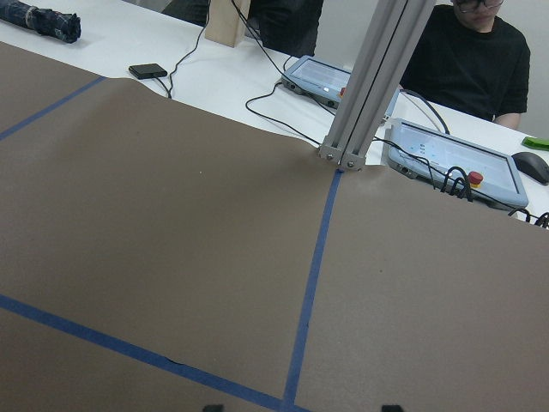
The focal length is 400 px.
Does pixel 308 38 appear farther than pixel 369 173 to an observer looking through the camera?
Yes

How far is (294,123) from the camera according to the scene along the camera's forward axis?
0.910 meters

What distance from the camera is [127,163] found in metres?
0.491

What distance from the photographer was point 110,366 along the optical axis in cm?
30.4

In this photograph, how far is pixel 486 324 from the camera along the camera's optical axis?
16.85 inches

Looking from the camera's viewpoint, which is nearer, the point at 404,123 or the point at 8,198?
the point at 8,198

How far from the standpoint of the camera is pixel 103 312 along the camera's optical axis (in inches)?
13.21

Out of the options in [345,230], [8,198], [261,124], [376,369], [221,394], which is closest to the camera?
[221,394]

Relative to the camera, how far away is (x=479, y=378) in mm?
373

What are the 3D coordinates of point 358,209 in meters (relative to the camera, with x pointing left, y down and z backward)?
(-0.111, 0.002, -0.529)

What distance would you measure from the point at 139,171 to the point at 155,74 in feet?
1.667

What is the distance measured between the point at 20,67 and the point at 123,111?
0.611 feet

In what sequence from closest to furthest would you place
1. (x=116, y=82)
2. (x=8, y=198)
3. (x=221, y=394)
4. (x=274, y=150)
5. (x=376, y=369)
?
(x=221, y=394)
(x=376, y=369)
(x=8, y=198)
(x=274, y=150)
(x=116, y=82)

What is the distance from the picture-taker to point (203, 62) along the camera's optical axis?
41.00 inches

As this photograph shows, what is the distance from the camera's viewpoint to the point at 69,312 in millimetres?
328

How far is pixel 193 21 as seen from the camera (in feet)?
4.350

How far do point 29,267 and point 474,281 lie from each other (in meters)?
0.475

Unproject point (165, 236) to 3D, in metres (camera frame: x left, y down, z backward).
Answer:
(0.113, 0.030, -0.415)

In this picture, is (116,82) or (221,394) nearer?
(221,394)

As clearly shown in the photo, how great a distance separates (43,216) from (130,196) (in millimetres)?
89

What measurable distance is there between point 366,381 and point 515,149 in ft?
3.260

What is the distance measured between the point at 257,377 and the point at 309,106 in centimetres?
77.6

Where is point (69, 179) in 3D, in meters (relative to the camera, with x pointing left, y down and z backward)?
(0.229, -0.031, -0.446)
